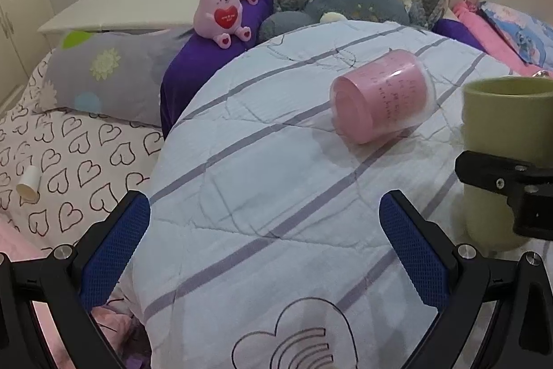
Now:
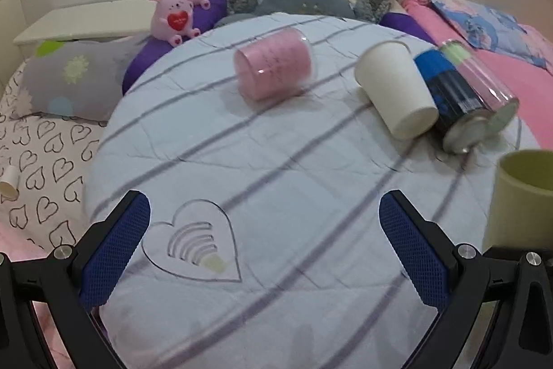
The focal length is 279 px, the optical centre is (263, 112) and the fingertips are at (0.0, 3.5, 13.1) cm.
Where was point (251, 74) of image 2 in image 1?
[365, 113]
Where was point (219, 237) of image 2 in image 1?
[336, 344]
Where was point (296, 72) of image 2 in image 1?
[411, 110]
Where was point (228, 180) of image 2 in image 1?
[340, 264]
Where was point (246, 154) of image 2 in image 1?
[359, 226]
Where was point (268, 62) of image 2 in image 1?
[386, 98]
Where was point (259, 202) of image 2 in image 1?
[381, 290]
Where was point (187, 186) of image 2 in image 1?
[288, 277]
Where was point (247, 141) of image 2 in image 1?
[358, 205]
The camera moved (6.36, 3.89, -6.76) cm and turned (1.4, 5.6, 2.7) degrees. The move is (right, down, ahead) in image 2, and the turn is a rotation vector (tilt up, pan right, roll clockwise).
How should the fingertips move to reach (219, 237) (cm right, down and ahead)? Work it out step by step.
In image 1: (336, 344)
Lens distortion: too large to triangulate
Estimated depth: about 17.3 cm
Right of the camera: about -2.9 cm
Down from the camera: about 8.4 cm
From the fingertips = (right, down, depth) - fingertips = (-2.9, 8.4, 17.3) - (0.0, 3.5, 13.1) = (-2.9, 4.9, 4.2) cm
Between the fingers? no
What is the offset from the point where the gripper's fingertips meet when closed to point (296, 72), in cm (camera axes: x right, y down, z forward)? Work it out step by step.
In image 1: (411, 110)
Lens distortion: too large to triangulate
Estimated depth: about 27.2 cm
Right of the camera = (x - centre x) * depth / focal length = (296 - 263) * 27.2 / 279 = 3.2 cm
Down from the camera = (y - centre y) * depth / focal length = (72 - 112) * 27.2 / 279 = -3.9 cm
From the fingertips = (right, down, depth) - fingertips = (3.2, -3.9, 27.2) - (0.0, 3.5, 13.1) = (3.2, -7.4, 14.1) cm
Between the fingers? no
